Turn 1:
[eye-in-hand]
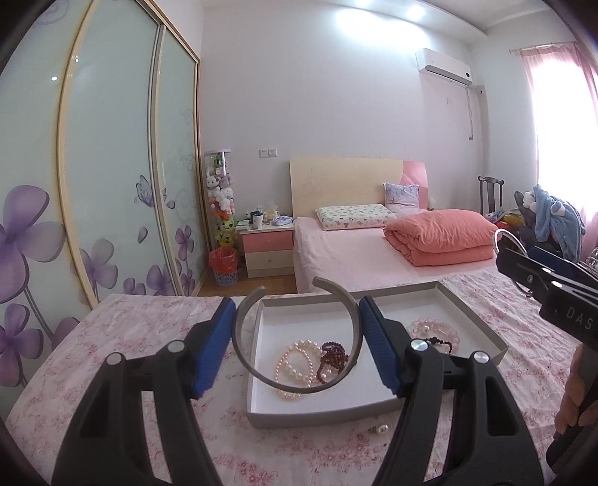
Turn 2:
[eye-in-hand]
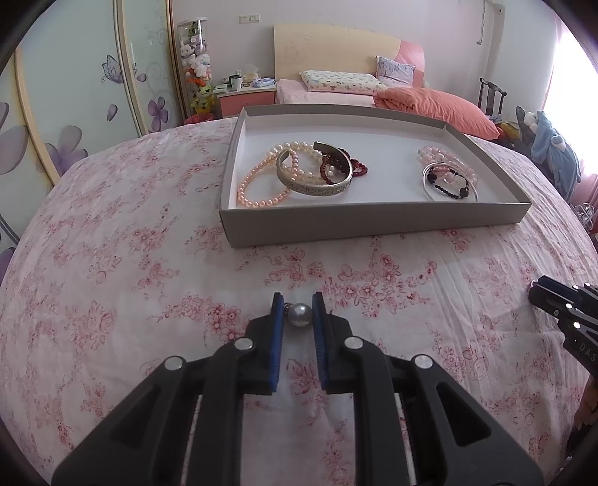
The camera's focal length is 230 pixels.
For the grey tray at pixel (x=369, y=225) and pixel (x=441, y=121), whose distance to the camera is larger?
pixel (x=441, y=121)

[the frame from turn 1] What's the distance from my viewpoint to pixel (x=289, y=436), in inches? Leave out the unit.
6.6

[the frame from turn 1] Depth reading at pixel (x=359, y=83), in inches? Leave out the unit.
74.4

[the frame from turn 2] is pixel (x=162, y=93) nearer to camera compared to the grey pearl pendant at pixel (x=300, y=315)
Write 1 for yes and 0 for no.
0

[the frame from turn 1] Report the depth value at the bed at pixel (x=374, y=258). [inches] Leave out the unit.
50.9

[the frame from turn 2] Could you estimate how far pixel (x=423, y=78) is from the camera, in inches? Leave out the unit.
67.1

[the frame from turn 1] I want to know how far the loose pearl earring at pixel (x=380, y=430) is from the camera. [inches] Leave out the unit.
6.2

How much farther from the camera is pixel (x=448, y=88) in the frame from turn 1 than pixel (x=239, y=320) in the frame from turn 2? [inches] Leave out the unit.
70.1

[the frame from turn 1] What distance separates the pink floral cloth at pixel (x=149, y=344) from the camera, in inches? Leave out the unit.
11.2

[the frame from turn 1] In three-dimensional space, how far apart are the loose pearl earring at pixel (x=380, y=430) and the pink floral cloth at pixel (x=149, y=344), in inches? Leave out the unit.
13.4

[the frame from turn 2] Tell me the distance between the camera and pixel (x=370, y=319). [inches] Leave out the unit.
4.9

